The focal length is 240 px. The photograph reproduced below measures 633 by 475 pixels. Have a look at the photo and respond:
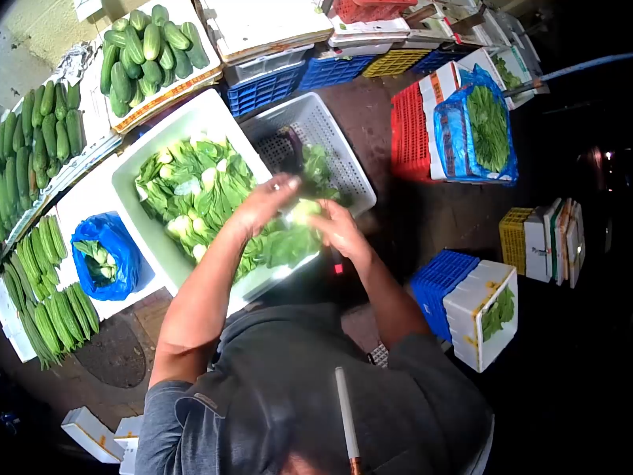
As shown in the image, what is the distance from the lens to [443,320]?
1380mm

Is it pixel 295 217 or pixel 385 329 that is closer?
pixel 385 329

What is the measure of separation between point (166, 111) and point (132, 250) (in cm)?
53.7

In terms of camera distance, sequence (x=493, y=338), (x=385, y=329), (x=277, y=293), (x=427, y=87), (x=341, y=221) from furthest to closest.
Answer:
(x=493, y=338) → (x=427, y=87) → (x=277, y=293) → (x=341, y=221) → (x=385, y=329)

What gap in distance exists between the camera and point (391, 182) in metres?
1.50

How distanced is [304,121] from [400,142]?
623 mm

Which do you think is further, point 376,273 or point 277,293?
point 277,293

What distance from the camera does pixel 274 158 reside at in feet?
4.13

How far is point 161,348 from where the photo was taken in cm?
27.1

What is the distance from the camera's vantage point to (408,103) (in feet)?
4.15

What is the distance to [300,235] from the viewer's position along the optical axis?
0.47m

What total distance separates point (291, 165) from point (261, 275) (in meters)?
0.74

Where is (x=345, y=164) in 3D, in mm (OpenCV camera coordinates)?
(142, -351, 1133)

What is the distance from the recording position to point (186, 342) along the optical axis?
301mm

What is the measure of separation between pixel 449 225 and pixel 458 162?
82.5cm

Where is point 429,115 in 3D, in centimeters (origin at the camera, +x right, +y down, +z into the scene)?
(60.5, -63.7, 106.6)

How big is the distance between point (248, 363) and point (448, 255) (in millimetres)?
1633

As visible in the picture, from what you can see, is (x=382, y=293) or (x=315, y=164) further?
(x=315, y=164)

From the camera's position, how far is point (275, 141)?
1253mm

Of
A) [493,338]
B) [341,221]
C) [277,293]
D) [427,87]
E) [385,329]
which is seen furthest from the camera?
[493,338]

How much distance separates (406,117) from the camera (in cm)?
130.1

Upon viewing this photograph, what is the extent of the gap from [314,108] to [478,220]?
1697 mm

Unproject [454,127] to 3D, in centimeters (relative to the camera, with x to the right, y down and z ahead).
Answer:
(65.0, -50.5, 91.4)
